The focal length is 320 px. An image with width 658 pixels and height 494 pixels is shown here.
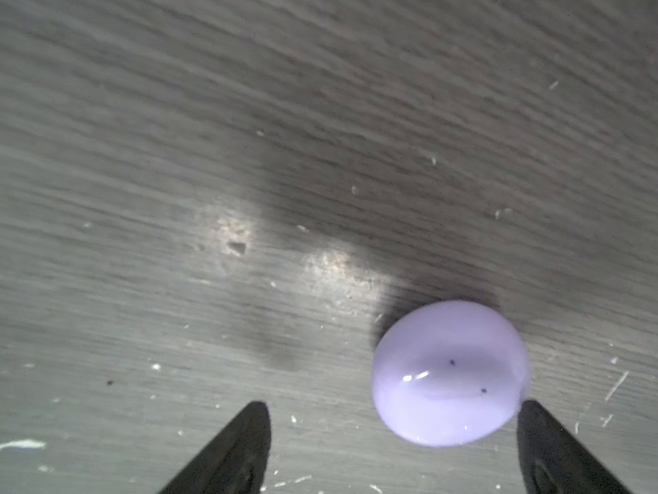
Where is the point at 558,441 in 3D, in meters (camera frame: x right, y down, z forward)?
(0.055, 0.044, 0.068)

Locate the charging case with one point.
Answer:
[449, 371]

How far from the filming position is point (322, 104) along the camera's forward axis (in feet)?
0.24

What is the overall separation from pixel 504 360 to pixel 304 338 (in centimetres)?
6.1

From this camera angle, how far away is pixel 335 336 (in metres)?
0.10

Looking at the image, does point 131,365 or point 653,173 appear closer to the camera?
point 653,173

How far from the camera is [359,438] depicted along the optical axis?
0.430 ft

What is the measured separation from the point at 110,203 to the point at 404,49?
78mm

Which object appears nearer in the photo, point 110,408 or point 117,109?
point 117,109

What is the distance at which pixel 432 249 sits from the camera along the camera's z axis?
0.286 feet

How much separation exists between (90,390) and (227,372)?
0.04m

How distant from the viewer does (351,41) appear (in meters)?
0.07

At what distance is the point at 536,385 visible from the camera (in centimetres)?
11.2

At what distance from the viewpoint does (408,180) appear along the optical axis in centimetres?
7.8

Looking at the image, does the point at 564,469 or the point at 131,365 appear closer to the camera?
the point at 564,469

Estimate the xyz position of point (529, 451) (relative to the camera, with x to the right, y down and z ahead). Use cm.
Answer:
(5.6, 5.3, 8.0)

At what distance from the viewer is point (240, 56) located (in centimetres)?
7.0

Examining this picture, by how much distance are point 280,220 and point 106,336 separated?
6.6cm
